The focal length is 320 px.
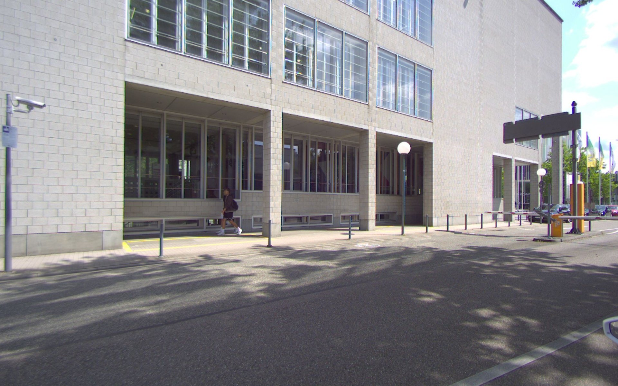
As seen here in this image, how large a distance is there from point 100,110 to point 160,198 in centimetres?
413

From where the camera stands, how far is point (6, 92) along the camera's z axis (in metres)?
6.46

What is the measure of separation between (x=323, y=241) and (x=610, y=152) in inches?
2115

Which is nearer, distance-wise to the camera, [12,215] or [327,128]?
[12,215]

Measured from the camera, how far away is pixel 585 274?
20.4ft

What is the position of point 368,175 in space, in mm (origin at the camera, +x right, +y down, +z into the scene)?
(2768, -913, 15464)

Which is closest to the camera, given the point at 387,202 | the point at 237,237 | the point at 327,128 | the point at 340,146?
the point at 237,237

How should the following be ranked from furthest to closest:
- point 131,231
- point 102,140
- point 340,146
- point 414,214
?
point 414,214 → point 340,146 → point 131,231 → point 102,140

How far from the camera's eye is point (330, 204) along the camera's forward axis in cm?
1739

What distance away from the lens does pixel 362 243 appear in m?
10.2

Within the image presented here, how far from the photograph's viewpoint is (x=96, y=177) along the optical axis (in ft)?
29.1

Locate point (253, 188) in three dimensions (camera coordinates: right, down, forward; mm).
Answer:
(-2680, -275, 14599)

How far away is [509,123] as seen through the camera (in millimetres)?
16358

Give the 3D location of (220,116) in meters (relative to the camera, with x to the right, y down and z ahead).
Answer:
(-3.94, -3.29, 13.69)

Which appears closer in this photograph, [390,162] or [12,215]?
[12,215]

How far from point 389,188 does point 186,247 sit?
592 inches

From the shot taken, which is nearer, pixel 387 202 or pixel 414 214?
pixel 387 202

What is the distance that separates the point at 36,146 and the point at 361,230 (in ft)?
36.3

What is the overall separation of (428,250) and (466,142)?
49.5 feet

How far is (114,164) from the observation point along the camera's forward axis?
9127 mm

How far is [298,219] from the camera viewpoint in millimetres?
16098

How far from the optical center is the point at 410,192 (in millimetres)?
21638

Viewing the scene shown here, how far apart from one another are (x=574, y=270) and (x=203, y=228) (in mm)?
11784
